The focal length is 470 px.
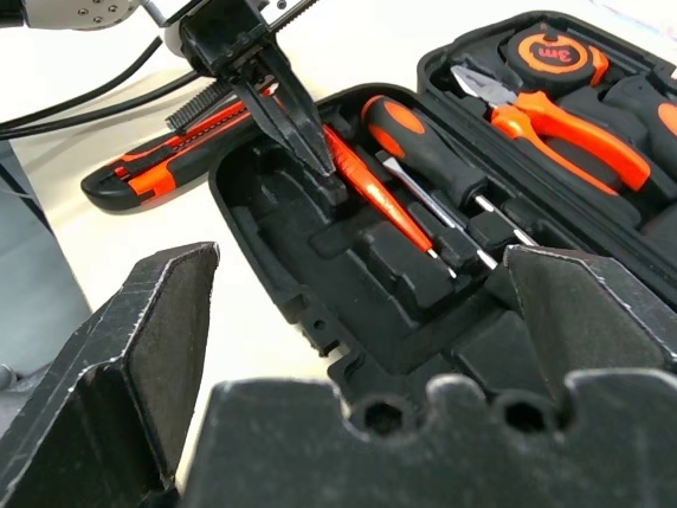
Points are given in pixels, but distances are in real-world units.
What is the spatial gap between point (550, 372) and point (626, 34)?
0.36 metres

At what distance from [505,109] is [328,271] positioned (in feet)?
0.45

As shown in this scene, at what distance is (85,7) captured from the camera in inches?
9.16

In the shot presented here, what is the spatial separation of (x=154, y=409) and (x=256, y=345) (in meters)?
0.15

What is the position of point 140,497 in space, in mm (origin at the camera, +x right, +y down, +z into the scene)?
(-28, 34, 64)

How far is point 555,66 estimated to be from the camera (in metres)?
0.28

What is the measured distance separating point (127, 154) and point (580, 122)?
251mm

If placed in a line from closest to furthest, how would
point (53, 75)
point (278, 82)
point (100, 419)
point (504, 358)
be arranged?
point (100, 419) < point (504, 358) < point (278, 82) < point (53, 75)

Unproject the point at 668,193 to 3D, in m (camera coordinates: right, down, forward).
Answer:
(0.162, -0.030, 0.230)

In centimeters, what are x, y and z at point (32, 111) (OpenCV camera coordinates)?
(-20.9, -9.7, 31.0)

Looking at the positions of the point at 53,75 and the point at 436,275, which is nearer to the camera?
the point at 436,275

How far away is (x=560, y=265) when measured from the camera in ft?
0.27

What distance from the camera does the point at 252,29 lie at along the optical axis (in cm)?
21.0

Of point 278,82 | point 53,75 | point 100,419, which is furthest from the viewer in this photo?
point 53,75

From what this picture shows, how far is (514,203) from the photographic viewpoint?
22.7 centimetres

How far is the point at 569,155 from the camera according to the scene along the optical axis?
24.8 centimetres

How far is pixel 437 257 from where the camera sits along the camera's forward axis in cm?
21.4

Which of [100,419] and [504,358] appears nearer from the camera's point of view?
[100,419]

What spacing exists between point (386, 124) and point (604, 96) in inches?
5.35

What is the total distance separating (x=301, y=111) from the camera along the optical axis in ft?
0.76

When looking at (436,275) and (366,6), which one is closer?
(436,275)

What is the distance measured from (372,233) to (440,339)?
0.06 m

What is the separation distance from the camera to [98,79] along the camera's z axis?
330 millimetres
